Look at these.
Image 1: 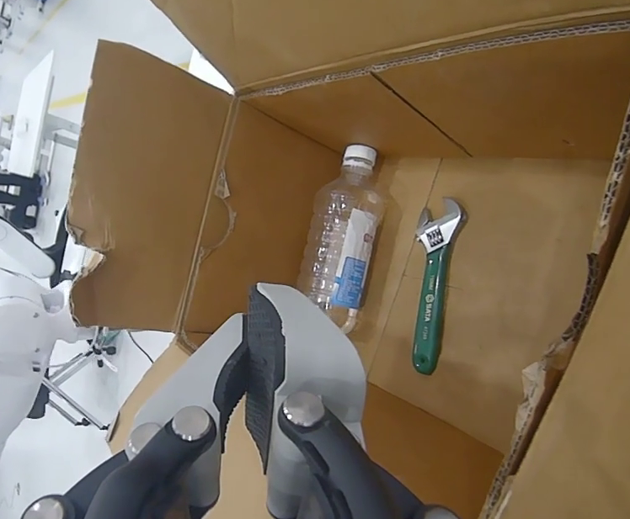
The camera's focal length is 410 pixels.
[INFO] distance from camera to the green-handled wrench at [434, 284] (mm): 377
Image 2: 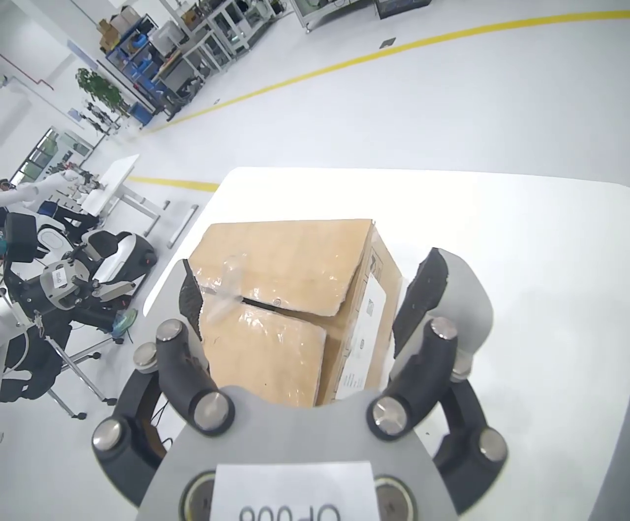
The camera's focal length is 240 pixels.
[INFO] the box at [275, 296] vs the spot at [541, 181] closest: box at [275, 296]
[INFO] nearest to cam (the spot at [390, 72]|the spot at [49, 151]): spot at [390, 72]
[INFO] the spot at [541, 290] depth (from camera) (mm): 270
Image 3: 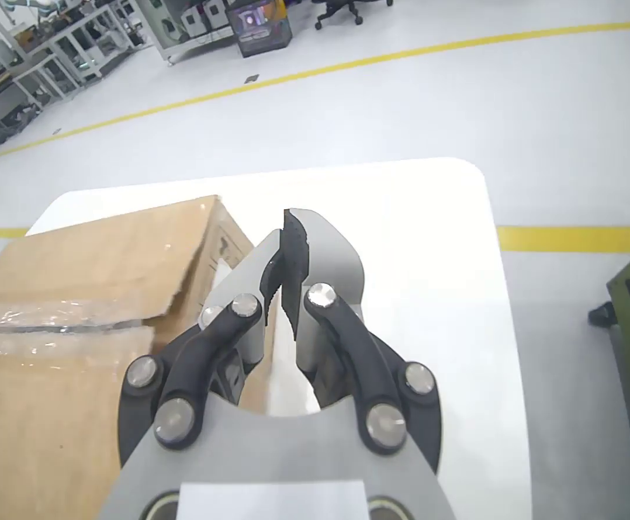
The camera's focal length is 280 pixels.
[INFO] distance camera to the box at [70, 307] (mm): 203
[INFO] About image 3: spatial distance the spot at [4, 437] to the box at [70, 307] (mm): 94
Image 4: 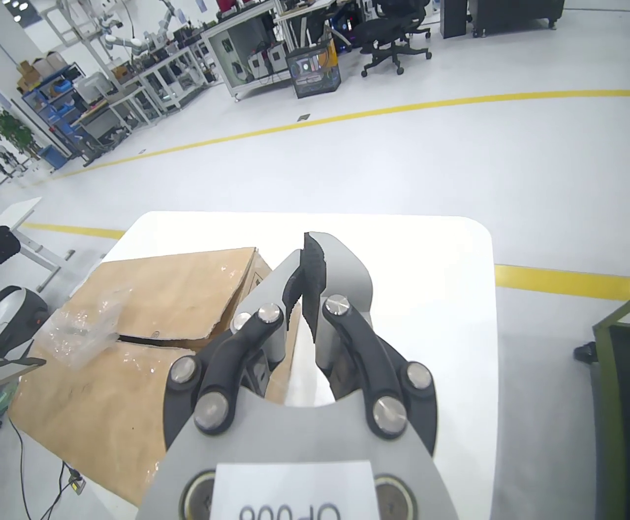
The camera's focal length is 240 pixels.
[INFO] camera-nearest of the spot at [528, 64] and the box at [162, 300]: box at [162, 300]
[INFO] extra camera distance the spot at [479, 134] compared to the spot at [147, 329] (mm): 1131
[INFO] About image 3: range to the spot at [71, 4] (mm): 3158
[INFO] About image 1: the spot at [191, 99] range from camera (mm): 356
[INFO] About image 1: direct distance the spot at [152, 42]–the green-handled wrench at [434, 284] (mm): 2779
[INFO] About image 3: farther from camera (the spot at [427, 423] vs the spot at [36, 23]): spot at [36, 23]
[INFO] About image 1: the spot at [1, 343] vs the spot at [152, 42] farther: spot at [152, 42]
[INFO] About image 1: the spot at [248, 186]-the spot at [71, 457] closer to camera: spot at [248, 186]
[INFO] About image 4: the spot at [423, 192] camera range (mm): 1269
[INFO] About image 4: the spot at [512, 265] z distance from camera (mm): 892
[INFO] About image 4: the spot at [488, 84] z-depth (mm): 1670
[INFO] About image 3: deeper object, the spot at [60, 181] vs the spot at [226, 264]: spot at [60, 181]
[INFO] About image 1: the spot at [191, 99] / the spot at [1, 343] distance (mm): 328
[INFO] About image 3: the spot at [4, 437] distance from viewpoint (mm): 164
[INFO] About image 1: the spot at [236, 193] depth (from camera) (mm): 399
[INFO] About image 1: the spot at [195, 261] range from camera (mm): 379
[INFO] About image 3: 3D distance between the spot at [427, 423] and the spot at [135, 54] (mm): 5606
